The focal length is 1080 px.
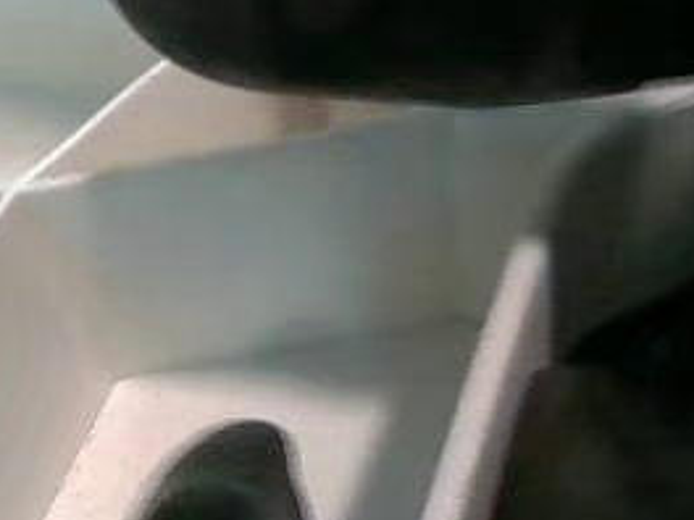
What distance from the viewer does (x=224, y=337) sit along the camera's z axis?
136 millimetres

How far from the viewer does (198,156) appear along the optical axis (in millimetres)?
120

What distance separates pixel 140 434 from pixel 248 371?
0.052ft

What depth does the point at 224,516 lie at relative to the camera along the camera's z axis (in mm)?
76

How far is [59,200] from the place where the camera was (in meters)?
0.12

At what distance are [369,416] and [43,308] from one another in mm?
41

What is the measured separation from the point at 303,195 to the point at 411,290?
18 mm

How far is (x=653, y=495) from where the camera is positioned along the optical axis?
0.244ft

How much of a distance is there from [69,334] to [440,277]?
4.7cm

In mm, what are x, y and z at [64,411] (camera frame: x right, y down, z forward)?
(-35, 19, 132)

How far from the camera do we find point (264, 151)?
4.61 inches

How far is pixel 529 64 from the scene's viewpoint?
82 millimetres

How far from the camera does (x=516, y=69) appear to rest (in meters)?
0.08

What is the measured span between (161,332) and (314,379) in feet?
0.07

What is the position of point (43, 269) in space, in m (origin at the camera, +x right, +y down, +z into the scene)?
(-0.036, 0.001, 0.126)

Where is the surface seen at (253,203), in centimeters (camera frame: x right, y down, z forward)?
(-1.1, -0.6, 12.1)

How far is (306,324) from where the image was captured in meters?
0.13
